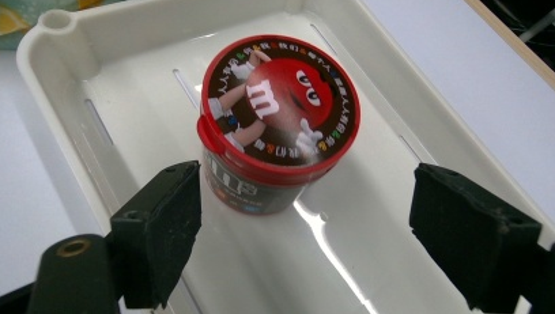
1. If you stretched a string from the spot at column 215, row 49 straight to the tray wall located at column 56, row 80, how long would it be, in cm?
~9.9 centimetres
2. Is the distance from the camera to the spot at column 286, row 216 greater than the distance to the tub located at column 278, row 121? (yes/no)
Yes
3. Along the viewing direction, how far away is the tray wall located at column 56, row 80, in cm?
It's about 16.0 centimetres away.
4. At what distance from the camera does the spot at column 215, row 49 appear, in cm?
Close to 21.3 centimetres.
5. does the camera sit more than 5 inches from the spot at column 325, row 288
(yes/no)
Yes
